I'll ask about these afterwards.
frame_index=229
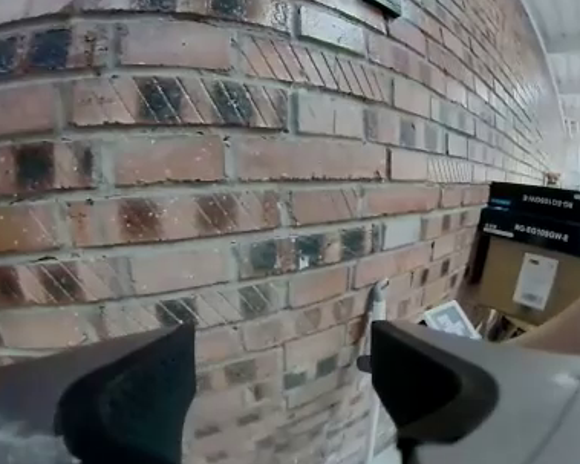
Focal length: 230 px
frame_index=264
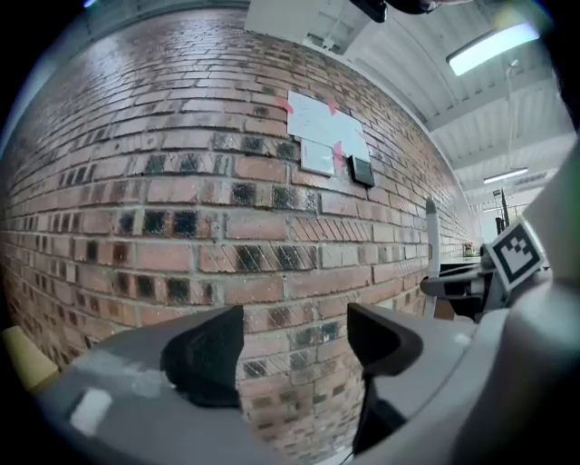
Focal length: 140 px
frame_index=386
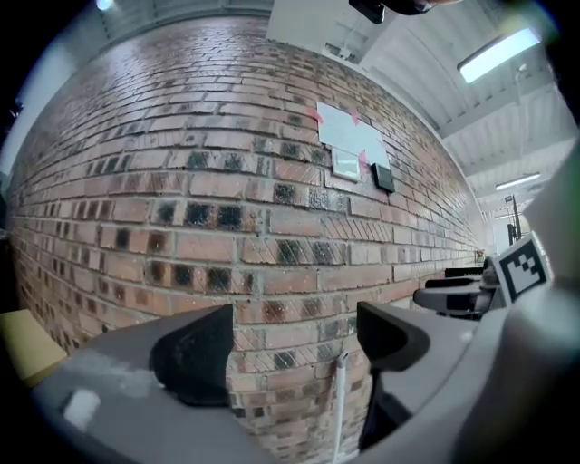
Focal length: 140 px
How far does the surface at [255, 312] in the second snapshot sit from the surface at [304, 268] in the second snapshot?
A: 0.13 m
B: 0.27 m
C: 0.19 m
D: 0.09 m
A: 0.13 m

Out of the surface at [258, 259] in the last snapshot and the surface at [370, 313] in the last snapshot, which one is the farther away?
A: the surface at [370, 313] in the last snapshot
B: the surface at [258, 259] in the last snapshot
B: the surface at [258, 259] in the last snapshot

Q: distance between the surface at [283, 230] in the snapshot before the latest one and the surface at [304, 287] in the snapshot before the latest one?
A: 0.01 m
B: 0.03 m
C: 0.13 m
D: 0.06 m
C: 0.13 m

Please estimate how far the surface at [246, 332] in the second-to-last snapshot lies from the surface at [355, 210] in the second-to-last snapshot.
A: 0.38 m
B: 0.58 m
A: 0.38 m

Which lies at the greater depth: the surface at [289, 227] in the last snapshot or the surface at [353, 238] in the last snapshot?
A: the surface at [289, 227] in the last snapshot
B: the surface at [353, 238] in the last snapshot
B: the surface at [353, 238] in the last snapshot

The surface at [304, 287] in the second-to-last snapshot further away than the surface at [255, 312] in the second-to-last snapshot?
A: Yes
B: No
A: Yes

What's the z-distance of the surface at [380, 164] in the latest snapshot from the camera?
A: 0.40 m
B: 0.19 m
A: 0.40 m

